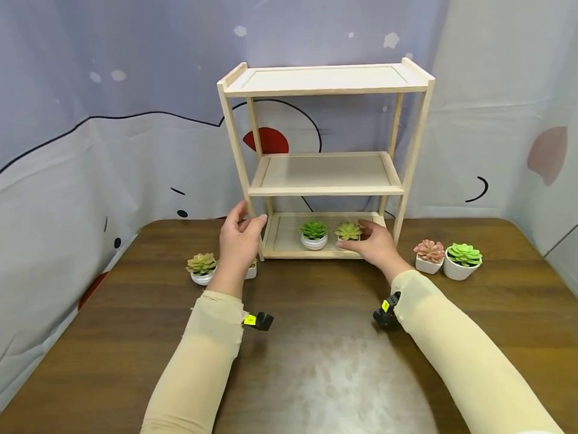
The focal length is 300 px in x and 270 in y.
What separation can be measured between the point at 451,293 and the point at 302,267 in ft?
1.048

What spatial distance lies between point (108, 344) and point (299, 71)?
65.3cm

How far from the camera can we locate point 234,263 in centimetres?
46.8

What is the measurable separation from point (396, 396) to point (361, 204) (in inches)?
19.10

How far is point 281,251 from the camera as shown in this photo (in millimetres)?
690

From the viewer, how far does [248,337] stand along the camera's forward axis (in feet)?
1.768

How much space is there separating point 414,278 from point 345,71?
0.416 metres

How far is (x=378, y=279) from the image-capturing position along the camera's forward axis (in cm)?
63.0

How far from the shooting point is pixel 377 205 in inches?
30.45

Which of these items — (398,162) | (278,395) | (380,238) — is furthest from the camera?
(398,162)

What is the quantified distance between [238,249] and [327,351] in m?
0.253

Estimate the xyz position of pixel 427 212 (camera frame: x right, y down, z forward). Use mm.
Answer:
(374, -13, 777)

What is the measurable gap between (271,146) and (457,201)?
50.7cm

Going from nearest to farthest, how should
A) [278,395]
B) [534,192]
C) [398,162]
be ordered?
1. [278,395]
2. [398,162]
3. [534,192]

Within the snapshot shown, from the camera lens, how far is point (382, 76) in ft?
1.545

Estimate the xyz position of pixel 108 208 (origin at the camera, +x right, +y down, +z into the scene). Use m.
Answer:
(-0.418, -0.022, 0.713)

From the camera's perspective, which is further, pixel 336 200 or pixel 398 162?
pixel 336 200

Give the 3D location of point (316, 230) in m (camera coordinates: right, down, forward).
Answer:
(0.061, 0.033, 0.660)

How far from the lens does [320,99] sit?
604 millimetres

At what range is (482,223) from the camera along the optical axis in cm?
76.2

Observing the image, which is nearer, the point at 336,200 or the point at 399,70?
the point at 399,70

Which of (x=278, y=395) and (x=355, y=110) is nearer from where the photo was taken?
(x=278, y=395)

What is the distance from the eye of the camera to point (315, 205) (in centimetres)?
80.0
